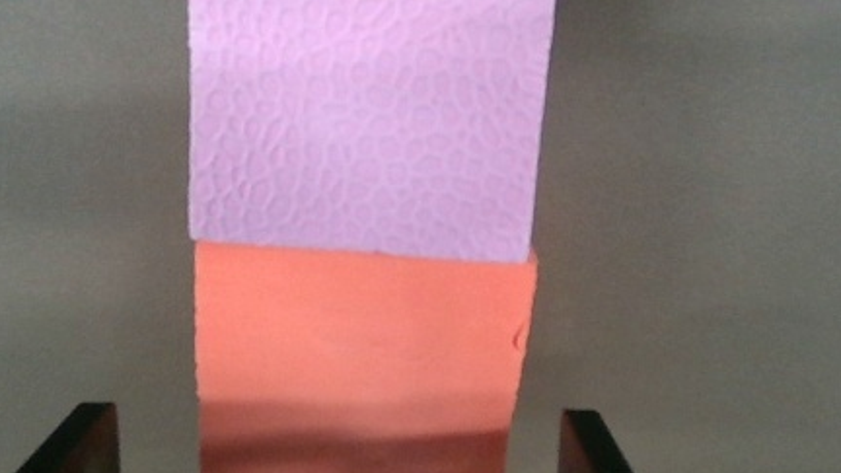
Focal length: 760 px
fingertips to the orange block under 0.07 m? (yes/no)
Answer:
yes
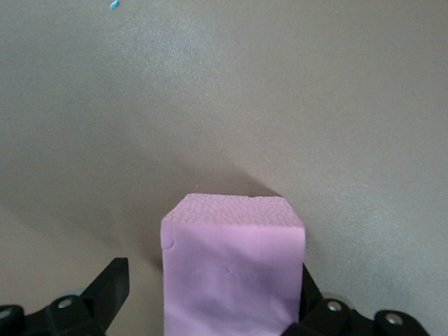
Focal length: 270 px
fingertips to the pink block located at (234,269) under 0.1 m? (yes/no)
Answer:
yes
